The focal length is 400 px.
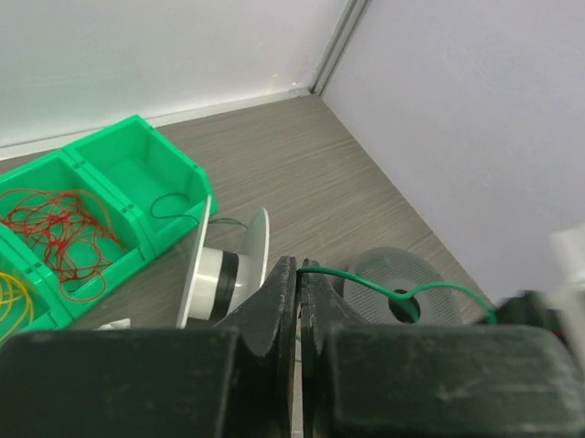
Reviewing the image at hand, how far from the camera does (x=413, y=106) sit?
760mm

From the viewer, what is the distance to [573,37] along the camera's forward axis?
21.12 inches

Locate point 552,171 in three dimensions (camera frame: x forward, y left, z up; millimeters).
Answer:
(611, -413, 76)

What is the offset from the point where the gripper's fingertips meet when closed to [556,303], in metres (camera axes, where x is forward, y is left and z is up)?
(0.046, -0.132, -0.024)

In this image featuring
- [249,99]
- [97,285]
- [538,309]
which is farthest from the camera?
[249,99]

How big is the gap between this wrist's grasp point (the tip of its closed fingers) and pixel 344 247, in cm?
54.4

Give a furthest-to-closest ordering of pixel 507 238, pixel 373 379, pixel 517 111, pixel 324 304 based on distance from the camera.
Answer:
pixel 507 238
pixel 517 111
pixel 324 304
pixel 373 379

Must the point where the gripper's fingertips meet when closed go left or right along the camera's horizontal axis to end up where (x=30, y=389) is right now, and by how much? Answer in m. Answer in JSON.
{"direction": "left", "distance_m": 0.023}

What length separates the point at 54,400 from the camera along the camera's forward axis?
3.1cm

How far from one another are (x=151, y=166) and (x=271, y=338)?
0.60m

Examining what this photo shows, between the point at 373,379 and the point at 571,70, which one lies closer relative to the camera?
the point at 373,379

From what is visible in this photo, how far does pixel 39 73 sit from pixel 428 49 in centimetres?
61.7

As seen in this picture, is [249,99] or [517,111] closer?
[517,111]

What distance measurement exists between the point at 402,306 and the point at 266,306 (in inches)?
20.80

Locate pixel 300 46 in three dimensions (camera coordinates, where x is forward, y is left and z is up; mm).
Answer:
(796, -16, 347)

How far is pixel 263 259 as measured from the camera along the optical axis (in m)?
0.39

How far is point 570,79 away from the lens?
55.4cm

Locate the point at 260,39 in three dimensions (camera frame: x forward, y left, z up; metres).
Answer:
(0.718, 0.059, 0.326)

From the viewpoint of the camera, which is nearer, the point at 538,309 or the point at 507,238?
the point at 538,309

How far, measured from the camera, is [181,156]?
0.57 metres

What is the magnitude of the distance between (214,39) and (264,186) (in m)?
0.26

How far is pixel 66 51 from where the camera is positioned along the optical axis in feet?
1.75

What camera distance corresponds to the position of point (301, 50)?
2.655 feet

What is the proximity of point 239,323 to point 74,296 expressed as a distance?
44.1cm

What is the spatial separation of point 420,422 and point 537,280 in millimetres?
785

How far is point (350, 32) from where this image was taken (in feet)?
2.64

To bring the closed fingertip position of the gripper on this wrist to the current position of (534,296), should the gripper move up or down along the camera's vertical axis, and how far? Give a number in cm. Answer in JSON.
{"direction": "down", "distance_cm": 2.5}
